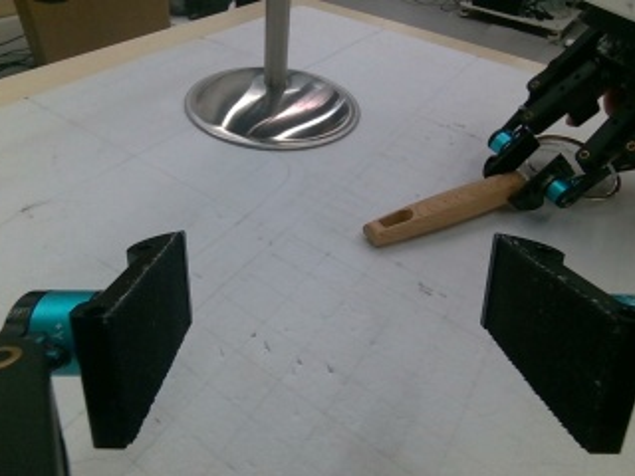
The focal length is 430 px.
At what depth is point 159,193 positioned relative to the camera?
270 mm

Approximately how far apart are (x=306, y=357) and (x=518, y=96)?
0.381 metres

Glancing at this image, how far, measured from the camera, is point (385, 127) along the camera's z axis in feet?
1.202

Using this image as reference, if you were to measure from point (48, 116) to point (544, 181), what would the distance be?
35.8cm

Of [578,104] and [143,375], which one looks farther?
[578,104]

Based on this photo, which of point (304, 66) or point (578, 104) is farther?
point (304, 66)

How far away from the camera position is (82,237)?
23.4cm

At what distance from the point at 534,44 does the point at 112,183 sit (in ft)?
10.072

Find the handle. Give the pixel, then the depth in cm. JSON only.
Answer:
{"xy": [447, 211], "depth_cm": 26.9}

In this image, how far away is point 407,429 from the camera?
0.589 feet

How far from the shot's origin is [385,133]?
359 mm

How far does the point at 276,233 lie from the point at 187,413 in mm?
116

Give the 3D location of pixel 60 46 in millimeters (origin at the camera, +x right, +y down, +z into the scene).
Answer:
(-977, -729, 1578)

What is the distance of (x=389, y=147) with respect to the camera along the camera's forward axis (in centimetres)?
34.4

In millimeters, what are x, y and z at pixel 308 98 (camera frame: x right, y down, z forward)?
(-8, -121, 373)

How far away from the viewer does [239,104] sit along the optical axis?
353mm

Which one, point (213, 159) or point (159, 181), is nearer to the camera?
point (159, 181)

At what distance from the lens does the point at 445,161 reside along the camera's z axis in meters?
0.337
